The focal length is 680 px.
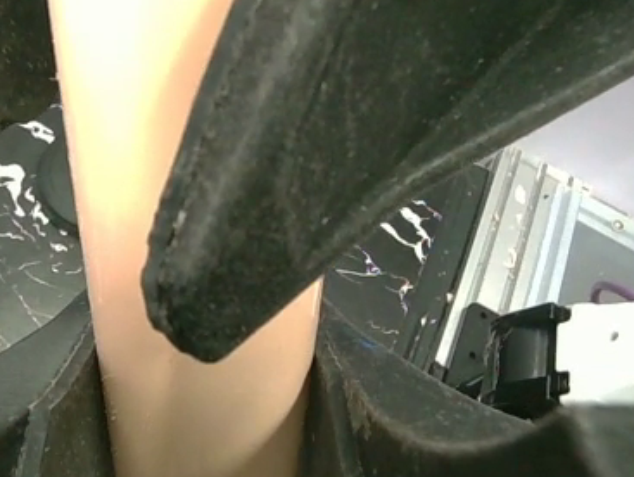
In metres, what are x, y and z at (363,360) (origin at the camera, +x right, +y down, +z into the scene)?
(0.006, 0.017, 0.096)

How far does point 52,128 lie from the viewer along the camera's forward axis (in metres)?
0.559

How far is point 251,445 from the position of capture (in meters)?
0.103

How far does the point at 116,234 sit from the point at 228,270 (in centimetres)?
3.0

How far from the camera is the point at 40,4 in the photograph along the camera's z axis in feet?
0.288

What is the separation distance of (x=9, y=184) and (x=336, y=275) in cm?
28.3

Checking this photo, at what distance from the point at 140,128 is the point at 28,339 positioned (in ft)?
0.145

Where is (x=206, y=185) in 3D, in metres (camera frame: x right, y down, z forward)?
(-0.009, -0.004, 0.053)

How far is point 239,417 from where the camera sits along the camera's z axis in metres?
0.099

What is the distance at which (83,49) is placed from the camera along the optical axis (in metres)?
0.067

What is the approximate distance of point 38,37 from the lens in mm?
90

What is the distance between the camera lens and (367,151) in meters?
0.065

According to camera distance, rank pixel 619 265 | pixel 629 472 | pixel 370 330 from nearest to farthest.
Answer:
pixel 629 472, pixel 370 330, pixel 619 265

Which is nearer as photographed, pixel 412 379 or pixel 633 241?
pixel 412 379

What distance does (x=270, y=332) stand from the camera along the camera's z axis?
0.093 metres

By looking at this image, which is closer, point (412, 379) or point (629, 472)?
point (629, 472)

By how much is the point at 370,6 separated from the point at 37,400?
0.056 m

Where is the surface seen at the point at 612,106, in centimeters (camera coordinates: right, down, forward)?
(26.0, -11.8, 63.7)

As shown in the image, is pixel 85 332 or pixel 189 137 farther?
pixel 85 332

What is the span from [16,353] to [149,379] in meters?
0.019

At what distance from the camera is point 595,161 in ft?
2.285

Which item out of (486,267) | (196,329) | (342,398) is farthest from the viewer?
(486,267)

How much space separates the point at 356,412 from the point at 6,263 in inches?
18.90
